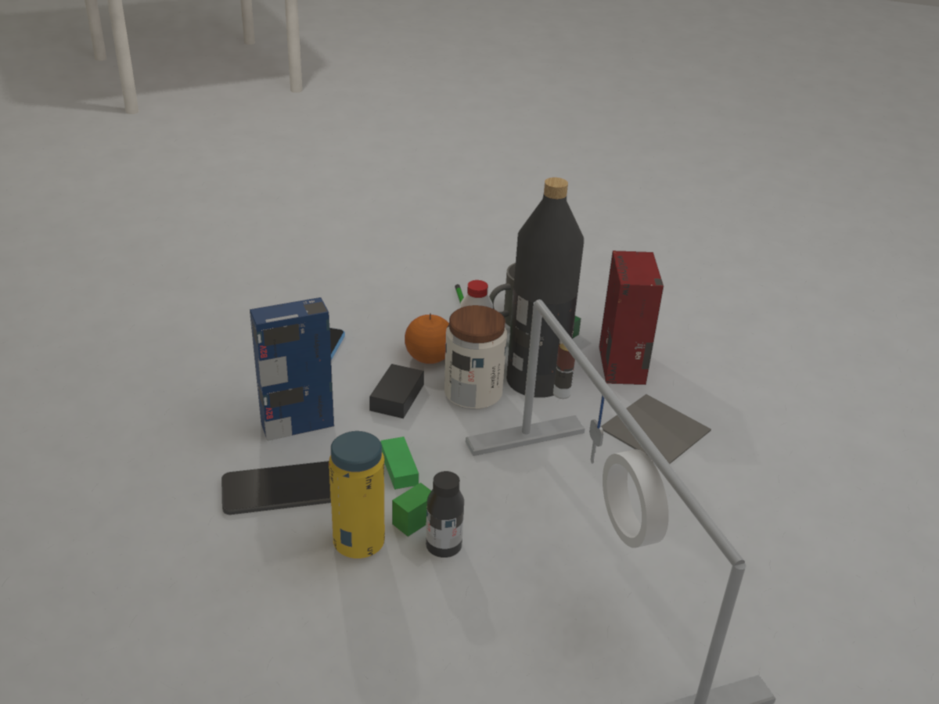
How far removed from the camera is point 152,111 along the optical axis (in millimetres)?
2198

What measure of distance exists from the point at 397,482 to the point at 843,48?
2.20 m

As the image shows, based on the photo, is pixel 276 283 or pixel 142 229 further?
pixel 142 229

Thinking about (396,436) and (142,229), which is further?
(142,229)

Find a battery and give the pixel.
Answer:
(563, 373)

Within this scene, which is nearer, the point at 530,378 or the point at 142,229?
the point at 530,378

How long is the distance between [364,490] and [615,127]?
1413mm

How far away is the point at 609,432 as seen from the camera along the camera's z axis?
1.33 meters

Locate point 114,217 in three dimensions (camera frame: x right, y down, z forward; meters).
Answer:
(-0.640, -0.242, 1.780)

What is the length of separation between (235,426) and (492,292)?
0.43 metres

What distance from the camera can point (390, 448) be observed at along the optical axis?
1.26 m

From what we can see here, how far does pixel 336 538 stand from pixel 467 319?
0.36 metres

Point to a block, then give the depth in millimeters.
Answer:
[411,509], 1142 millimeters

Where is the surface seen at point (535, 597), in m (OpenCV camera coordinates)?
(0.073, 0.272, 1.094)

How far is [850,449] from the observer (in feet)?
4.36

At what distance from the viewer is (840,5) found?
3172 millimetres

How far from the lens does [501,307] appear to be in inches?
62.49

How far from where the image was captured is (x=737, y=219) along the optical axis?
6.170 ft

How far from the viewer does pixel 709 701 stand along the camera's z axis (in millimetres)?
978
